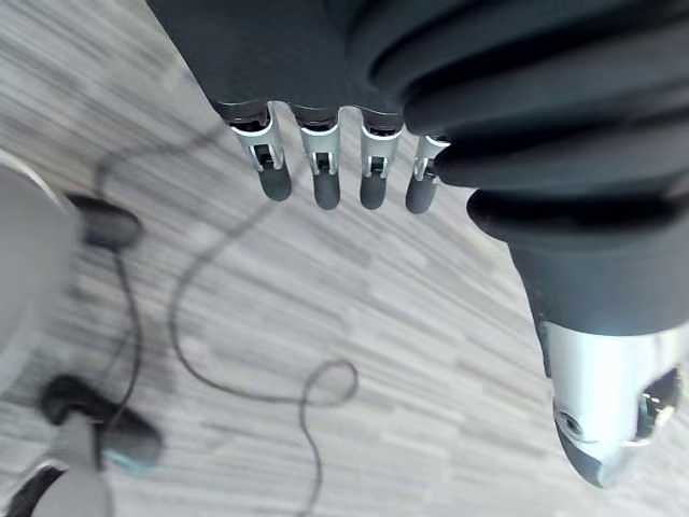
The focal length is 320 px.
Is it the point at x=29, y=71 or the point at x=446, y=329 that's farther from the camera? point at x=446, y=329
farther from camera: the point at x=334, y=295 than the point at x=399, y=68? Yes
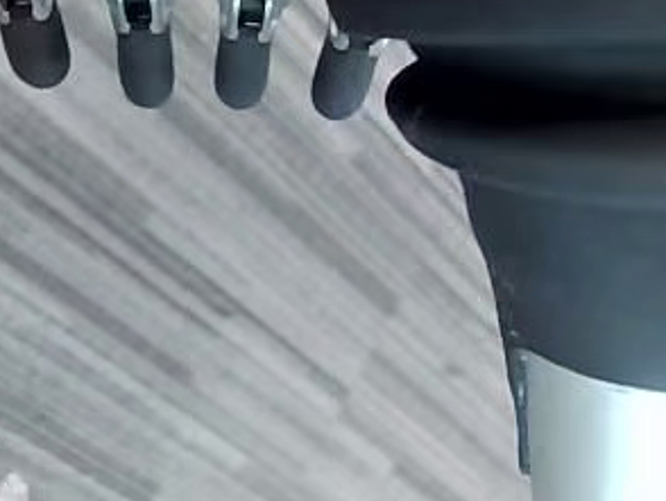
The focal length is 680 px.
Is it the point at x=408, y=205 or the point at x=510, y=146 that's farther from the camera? point at x=408, y=205
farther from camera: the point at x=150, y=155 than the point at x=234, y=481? No
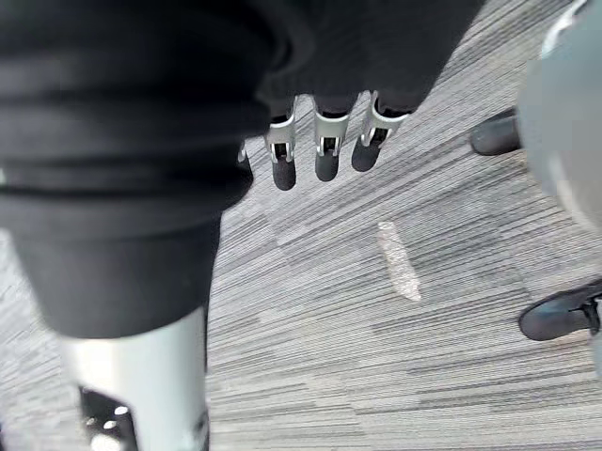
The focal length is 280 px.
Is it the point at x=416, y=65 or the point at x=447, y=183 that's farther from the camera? point at x=447, y=183
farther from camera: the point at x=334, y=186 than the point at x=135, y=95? Yes
